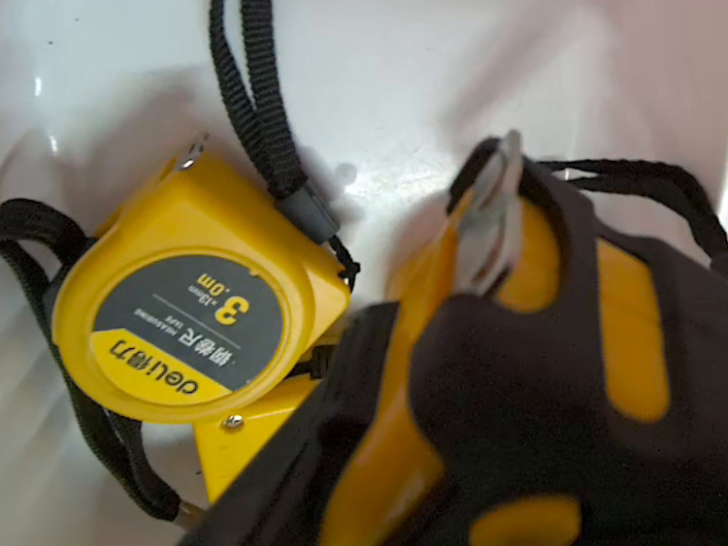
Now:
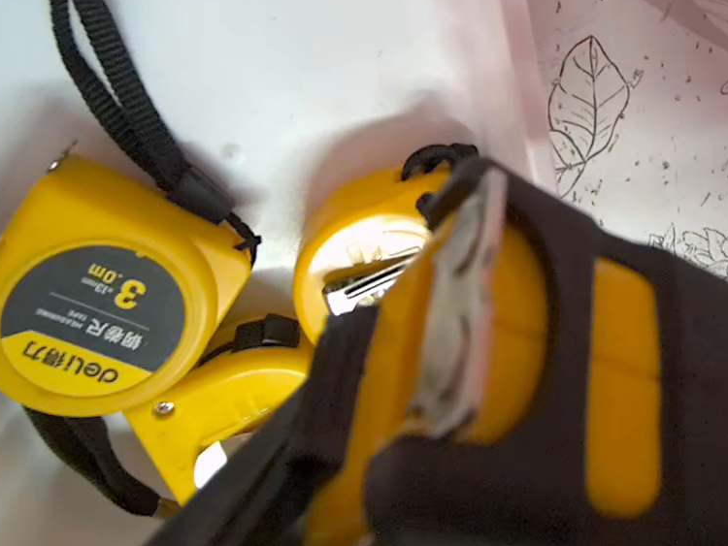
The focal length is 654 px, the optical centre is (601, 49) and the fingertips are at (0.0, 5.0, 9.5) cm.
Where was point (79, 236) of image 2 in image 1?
[195, 243]
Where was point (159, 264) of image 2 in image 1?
[268, 284]
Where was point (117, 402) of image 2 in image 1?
[190, 414]
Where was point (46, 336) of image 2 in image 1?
[137, 337]
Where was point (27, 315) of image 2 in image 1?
[124, 314]
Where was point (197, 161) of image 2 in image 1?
[312, 173]
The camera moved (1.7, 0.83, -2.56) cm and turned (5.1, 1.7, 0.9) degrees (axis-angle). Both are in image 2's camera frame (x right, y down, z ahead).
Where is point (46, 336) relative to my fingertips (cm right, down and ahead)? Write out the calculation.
Same point in image 1: (137, 337)
Lens distortion: small
With the camera's turn undone = (137, 337) rotated by (-5.1, -1.7, -0.9) degrees = (90, 425)
Shift in y = 425 - 336 = 89 px
Pixels from centre = 425 - 49 = 376 px
Depth = (focal length × move down - pixels from centre × move ahead) / shift = (654 × 0.83 - 376 × (-2.56)) / 89 = (542.82 - (-962.56)) / 89 = 1505.38 / 89 = 16.9 cm
Right of the camera ≈ -14.4 cm
Down from the camera ≈ 7.0 cm
Offset = (right, down, depth) - fingertips = (-14.4, 7.0, 16.9) - (0.0, 5.0, 9.5) = (-14.4, 2.0, 7.4) cm
Between the fingers? no
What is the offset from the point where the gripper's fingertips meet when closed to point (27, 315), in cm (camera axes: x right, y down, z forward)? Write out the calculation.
Same point in image 1: (124, 314)
Lens distortion: small
With the camera's turn undone = (124, 314) rotated by (-5.1, -1.7, -0.9) degrees = (77, 400)
Shift in y = 400 - 315 = 85 px
Pixels from centre = 400 - 49 = 351 px
Depth = (focal length × move down - pixels from centre × move ahead) / shift = (654 × 0.83 - 351 × (-2.56)) / 85 = (542.82 - (-898.56)) / 85 = 1441.38 / 85 = 17.0 cm
Right of the camera ≈ -15.0 cm
Down from the camera ≈ 6.5 cm
Offset = (right, down, depth) - fingertips = (-15.0, 6.5, 17.0) - (0.0, 5.0, 9.5) = (-15.0, 1.5, 7.5) cm
Between the fingers? no
